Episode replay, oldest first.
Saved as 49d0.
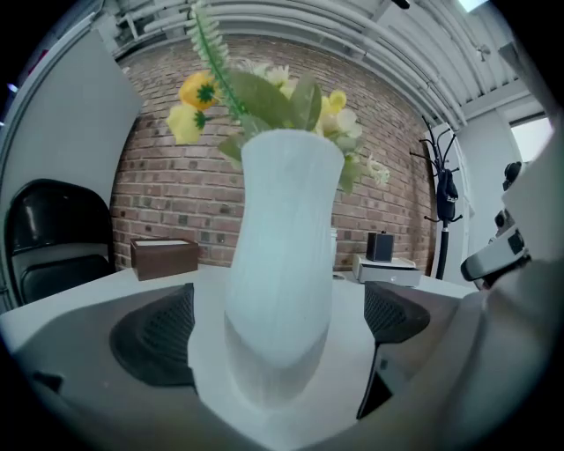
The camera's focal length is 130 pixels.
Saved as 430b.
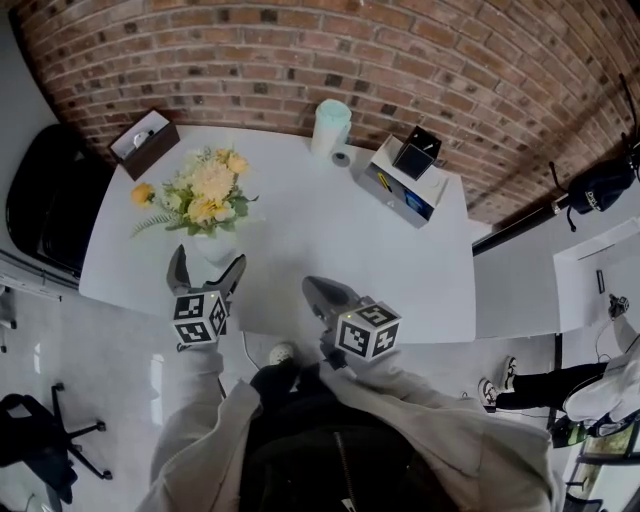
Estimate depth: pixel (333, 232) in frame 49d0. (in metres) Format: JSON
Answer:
{"result_m": 0.486}
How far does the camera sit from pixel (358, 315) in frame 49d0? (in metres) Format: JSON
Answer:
{"result_m": 0.253}
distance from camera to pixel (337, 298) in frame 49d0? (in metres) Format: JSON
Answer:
{"result_m": 0.340}
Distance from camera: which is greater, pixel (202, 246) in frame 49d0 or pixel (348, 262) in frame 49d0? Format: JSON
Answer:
{"result": "pixel (348, 262) in frame 49d0"}
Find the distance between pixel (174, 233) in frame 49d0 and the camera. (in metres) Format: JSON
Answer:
{"result_m": 0.466}
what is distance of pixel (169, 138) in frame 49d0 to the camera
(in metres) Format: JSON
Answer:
{"result_m": 0.449}
